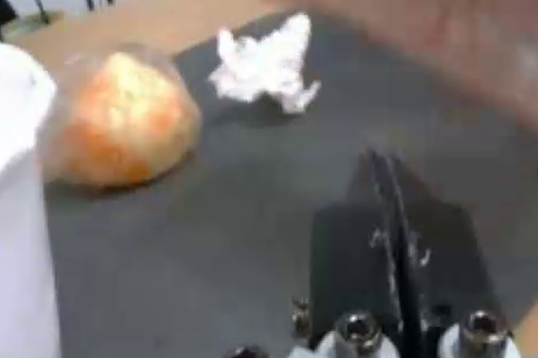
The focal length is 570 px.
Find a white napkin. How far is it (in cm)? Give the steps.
Pixel: (256, 67)
Edges: (209, 77), (303, 63)
Size in pixels = sqrt((303 - 209)^2 + (77 - 63)^2) = 95 px
Physical size: about 6.7 cm
Distance = focal length * physical size / size in pixels = 570 * 6.7 / 95 = 40.2 cm
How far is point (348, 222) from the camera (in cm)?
12.1
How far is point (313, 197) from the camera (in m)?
0.32
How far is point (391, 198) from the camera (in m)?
0.13
